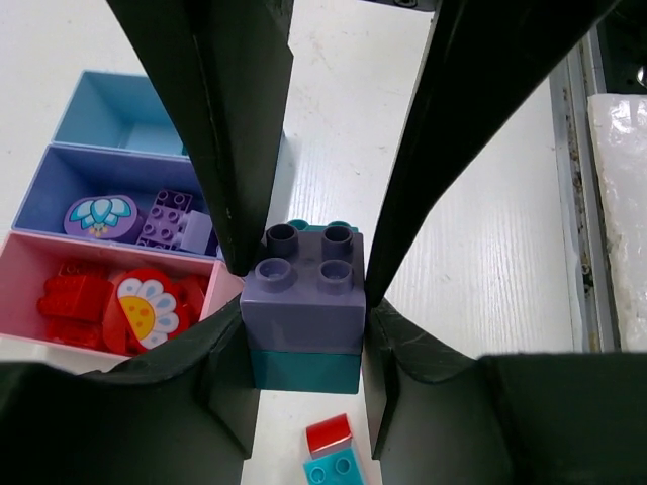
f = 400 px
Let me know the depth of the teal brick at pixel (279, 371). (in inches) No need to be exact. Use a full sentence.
The z-distance from the camera to the teal brick at pixel (279, 371) is 5 inches.

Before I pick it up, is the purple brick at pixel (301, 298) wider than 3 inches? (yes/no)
No

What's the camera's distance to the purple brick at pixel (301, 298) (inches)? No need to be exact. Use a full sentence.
Along the camera's viewing axis, the purple brick at pixel (301, 298) is 4 inches out.

